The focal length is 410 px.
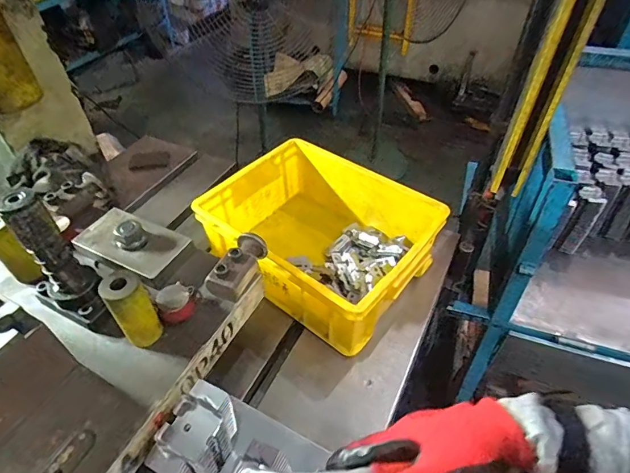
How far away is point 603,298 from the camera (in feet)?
3.386

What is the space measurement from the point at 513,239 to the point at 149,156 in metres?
0.891

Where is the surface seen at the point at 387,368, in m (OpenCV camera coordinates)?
(0.107, 0.194, 0.602)

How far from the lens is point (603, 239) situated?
1172 mm

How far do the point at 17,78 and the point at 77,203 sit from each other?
0.406 m

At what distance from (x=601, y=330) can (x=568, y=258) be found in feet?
0.768

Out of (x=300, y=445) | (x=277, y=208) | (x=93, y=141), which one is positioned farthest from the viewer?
(x=93, y=141)

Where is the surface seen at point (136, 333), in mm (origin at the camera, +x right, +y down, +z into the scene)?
(-203, 111, 466)

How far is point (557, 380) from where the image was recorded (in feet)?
3.343

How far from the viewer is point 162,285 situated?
21.68 inches

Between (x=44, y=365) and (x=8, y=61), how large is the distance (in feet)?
1.001

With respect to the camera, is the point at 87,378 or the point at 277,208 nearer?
the point at 87,378

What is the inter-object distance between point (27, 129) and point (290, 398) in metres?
0.725

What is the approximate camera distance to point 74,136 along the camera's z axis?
91.6 cm

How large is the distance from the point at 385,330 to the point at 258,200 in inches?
13.12

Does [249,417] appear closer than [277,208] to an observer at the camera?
Yes

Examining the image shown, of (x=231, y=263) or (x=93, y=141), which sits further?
(x=93, y=141)

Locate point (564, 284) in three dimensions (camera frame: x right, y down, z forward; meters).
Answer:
(0.649, 0.125, 1.065)

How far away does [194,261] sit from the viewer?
1.883ft

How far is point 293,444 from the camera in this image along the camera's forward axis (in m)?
0.529

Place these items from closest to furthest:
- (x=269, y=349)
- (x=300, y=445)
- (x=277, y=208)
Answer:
1. (x=300, y=445)
2. (x=269, y=349)
3. (x=277, y=208)

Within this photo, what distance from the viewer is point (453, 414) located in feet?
1.177

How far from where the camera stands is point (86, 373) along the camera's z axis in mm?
456
